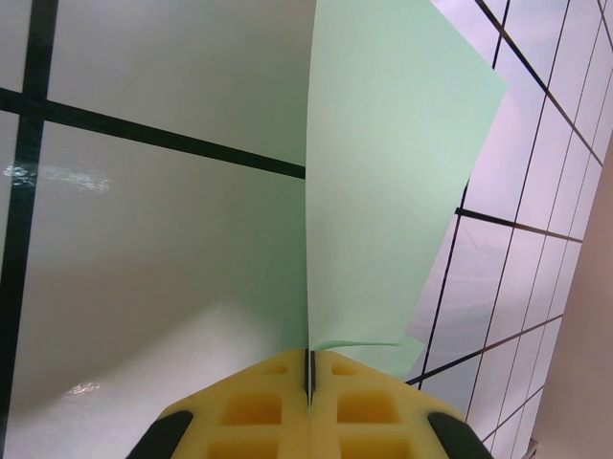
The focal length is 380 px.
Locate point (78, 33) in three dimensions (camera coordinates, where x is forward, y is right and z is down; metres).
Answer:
(0.075, -0.045, -0.040)

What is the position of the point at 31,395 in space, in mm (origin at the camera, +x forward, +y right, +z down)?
(83, -60, 36)

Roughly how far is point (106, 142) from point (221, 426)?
6.3 cm

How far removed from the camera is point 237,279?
11.5cm

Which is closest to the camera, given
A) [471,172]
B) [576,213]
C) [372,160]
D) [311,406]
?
[311,406]

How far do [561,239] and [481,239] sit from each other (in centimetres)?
23.0

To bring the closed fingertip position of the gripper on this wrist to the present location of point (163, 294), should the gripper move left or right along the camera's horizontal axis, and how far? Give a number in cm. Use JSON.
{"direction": "left", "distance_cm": 3.9}

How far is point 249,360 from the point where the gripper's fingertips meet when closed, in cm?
3.8

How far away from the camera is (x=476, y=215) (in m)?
0.232

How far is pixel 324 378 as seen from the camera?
0.075 m

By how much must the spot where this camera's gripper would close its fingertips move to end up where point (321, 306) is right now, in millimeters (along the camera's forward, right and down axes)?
(47, 5, -6)

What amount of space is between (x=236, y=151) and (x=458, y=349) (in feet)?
0.725

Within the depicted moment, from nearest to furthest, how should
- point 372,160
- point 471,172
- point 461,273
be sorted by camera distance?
point 372,160 < point 471,172 < point 461,273

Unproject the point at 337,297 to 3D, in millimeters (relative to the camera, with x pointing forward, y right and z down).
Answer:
(146, 13, 26)

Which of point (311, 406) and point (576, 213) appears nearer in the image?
point (311, 406)

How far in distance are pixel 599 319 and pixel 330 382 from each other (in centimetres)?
60.0

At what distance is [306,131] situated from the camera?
0.122 metres

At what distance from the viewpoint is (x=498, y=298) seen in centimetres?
29.5

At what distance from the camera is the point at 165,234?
96 mm

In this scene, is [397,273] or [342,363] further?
[397,273]

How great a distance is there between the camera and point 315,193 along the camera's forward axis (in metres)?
0.129

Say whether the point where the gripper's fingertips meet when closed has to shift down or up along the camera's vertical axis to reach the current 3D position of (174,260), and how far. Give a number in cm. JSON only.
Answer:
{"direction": "up", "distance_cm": 2.7}

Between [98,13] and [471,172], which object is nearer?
[98,13]

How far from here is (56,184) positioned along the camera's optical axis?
0.255ft

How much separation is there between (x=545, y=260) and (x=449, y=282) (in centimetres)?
21.6

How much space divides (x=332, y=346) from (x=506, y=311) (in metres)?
0.231

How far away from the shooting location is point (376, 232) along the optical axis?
0.155 metres
